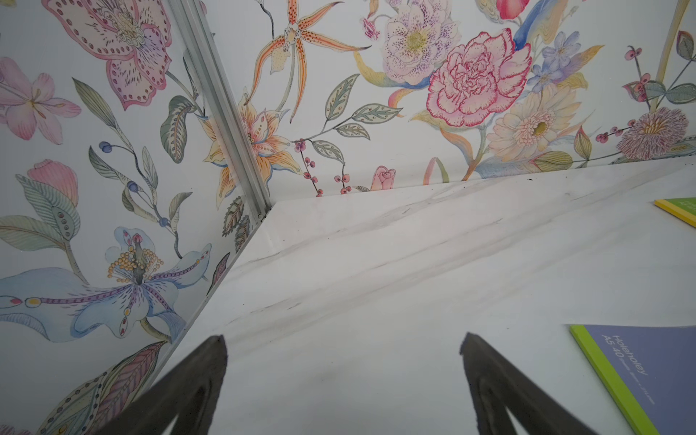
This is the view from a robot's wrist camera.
The spot at <512, 189> nearer to the lens than the spot at <618, 222>? Answer: no
Which is at a greater distance from the camera, the spot at <254, 240> or the spot at <451, 406>? Answer: spot at <254, 240>
Quick one: the spot at <218, 254> or the spot at <123, 399>, which is farther out from the camera? Answer: spot at <218, 254>
